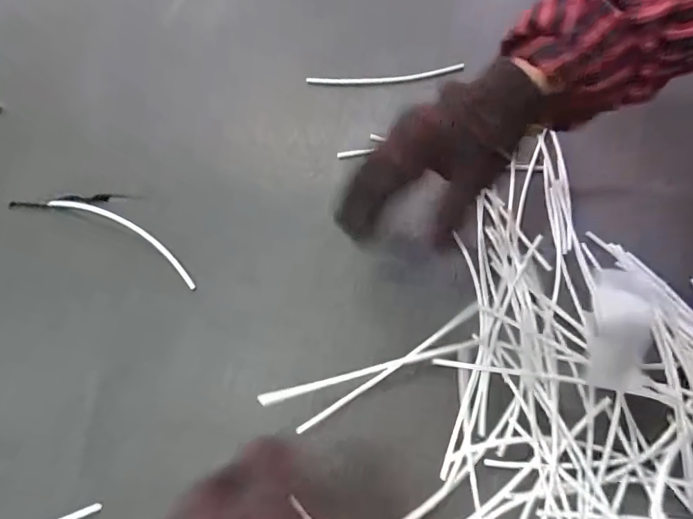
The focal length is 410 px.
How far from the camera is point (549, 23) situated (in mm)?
257

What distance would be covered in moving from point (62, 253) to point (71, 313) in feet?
0.20

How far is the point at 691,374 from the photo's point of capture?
13.04 inches

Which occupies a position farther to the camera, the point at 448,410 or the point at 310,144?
the point at 310,144

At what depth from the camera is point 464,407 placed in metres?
0.34

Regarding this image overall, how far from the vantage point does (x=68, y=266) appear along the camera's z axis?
17.79 inches

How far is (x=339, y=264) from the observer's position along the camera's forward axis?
1.279 feet

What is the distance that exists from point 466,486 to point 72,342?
400mm

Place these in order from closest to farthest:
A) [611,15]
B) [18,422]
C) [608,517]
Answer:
[611,15] → [608,517] → [18,422]

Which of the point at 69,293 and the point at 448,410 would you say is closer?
the point at 448,410

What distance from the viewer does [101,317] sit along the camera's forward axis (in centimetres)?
45.3

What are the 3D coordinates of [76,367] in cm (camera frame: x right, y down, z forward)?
(-26.3, 10.6, 43.6)

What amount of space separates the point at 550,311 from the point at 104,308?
44.5 centimetres

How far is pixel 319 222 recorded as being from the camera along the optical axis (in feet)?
1.37

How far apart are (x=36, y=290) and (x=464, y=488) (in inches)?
17.58

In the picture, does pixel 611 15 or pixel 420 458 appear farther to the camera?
pixel 420 458

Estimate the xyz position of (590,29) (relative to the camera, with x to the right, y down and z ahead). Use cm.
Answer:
(15.8, -14.9, 24.8)

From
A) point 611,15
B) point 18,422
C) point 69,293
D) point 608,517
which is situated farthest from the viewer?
point 69,293

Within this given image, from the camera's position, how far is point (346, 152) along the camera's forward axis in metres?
0.43

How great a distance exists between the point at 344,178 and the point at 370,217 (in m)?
0.13

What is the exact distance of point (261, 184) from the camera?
45.2 centimetres

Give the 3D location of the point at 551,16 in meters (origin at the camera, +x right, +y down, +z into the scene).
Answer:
(0.135, -0.160, 0.256)

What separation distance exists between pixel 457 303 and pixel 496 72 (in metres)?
0.20
